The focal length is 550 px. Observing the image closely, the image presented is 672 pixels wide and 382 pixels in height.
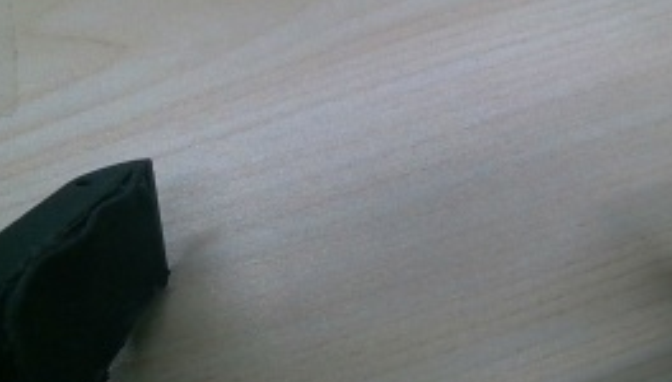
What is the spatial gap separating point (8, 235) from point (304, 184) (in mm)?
50

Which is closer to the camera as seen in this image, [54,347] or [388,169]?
[54,347]

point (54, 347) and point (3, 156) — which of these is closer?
point (54, 347)

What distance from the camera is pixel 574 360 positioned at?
0.293 ft

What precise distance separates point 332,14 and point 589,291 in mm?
78

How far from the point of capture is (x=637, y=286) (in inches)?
3.67

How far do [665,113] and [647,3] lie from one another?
0.029m

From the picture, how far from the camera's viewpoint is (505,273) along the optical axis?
3.78 inches

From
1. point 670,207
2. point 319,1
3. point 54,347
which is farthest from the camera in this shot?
point 319,1

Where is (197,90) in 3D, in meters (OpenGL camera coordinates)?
(-0.029, 0.021, -0.116)

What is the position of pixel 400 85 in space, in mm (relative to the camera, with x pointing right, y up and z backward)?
(14, 22, -113)

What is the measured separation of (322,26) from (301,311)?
2.42 inches

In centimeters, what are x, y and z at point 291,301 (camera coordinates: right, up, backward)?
(-0.7, -1.9, -9.7)

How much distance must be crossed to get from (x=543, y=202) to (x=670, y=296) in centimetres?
2.6

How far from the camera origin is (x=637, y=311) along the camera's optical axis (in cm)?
9.1

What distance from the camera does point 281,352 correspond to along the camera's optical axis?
9.4cm

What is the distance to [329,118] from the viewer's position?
0.111 m

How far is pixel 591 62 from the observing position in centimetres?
11.1

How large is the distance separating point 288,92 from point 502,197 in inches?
1.88

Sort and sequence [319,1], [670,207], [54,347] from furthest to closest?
1. [319,1]
2. [670,207]
3. [54,347]

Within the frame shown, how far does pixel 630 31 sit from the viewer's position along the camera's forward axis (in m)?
0.114

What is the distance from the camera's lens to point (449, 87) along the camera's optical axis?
11.2 centimetres
